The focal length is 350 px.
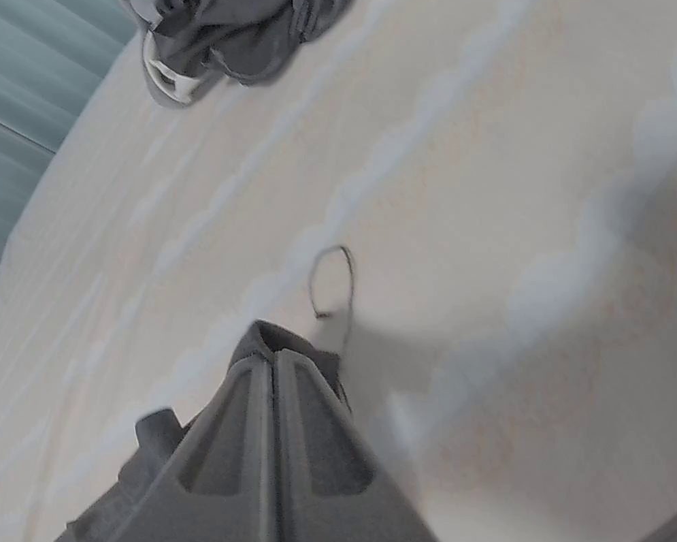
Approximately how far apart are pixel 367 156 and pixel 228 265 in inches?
3.49

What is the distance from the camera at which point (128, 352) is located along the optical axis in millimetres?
207

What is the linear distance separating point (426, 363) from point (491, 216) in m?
0.049

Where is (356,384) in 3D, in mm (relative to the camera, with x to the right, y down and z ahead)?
(7, 38, 122)

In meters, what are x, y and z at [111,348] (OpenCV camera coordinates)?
(-0.157, 0.064, 0.222)

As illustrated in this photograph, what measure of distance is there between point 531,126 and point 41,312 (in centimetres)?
55.1

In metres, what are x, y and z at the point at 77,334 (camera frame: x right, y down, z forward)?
(-0.229, 0.071, 0.270)

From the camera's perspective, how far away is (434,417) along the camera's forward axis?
0.105 meters

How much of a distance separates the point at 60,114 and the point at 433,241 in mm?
1647

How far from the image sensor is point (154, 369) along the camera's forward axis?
0.608 feet

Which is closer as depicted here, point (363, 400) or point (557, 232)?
point (557, 232)

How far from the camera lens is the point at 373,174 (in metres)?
0.141

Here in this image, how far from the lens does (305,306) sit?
0.143 metres

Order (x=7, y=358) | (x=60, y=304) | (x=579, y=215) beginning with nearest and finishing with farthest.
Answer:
(x=579, y=215), (x=60, y=304), (x=7, y=358)

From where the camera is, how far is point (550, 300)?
0.312ft

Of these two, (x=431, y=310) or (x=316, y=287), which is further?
(x=316, y=287)

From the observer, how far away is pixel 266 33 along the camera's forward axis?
0.191 meters

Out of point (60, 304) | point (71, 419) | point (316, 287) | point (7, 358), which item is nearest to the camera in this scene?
point (316, 287)

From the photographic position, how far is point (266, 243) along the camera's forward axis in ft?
0.544

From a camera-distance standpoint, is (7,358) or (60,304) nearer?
(60,304)

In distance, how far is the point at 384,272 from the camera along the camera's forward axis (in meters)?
0.127

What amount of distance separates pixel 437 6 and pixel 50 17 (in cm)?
151.0

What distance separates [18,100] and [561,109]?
172.2 centimetres
